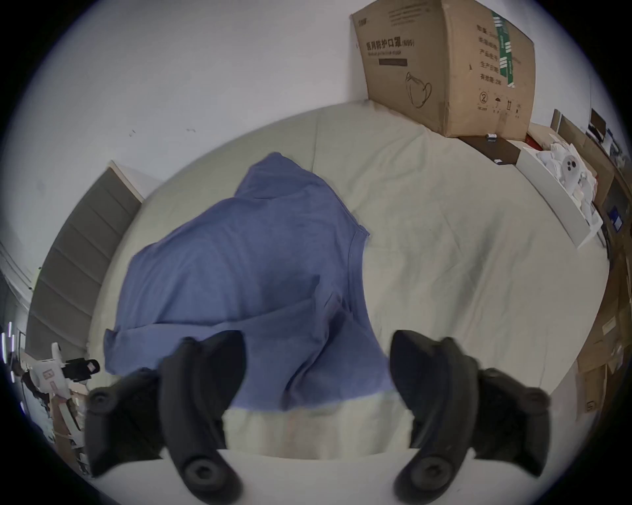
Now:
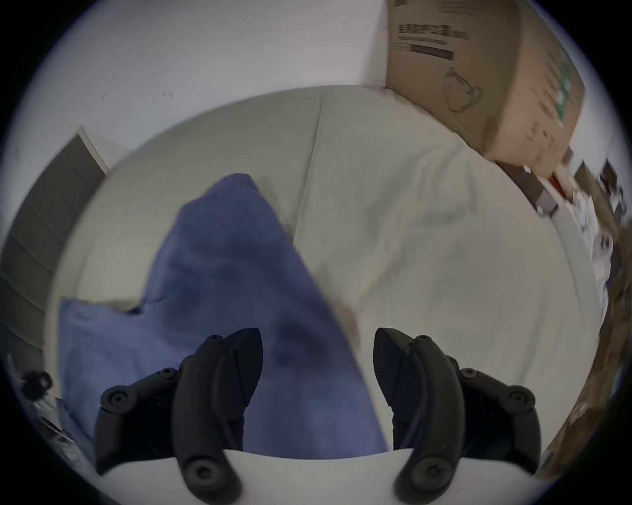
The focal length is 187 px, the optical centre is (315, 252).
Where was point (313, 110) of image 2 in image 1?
[313, 130]
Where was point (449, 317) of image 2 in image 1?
[399, 217]
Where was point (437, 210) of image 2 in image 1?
[391, 172]
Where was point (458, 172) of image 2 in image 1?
[412, 149]
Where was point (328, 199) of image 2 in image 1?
[327, 178]
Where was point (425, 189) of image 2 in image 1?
[385, 163]
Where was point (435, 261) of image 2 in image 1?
[388, 195]
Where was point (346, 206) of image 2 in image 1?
[337, 179]
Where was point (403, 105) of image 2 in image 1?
[380, 112]
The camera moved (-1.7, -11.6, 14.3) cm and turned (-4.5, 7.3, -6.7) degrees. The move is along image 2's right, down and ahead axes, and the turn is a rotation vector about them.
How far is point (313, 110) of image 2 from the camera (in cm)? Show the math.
Same point in image 1: (313, 130)
Lens distortion: too large to triangulate
Depth by eye: about 35.0 cm
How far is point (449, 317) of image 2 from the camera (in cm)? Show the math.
Same point in image 1: (399, 217)
Lens distortion: too large to triangulate
Depth by eye: about 12.7 cm
